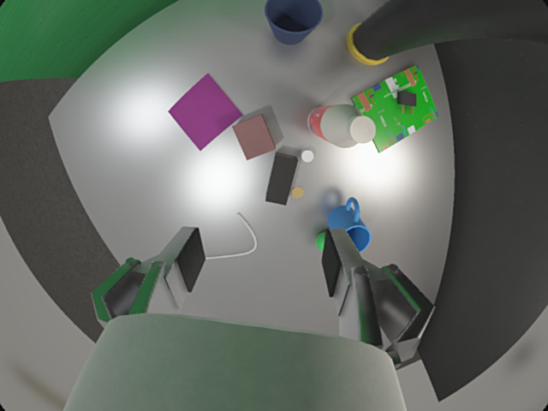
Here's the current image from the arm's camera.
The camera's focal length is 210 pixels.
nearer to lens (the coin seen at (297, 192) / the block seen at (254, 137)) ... block
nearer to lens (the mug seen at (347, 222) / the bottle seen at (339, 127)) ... bottle
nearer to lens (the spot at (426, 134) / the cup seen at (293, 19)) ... cup seen at (293, 19)
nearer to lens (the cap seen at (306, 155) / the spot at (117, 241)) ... cap seen at (306, 155)
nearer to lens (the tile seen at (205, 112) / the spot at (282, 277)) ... tile seen at (205, 112)
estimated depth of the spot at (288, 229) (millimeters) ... 466
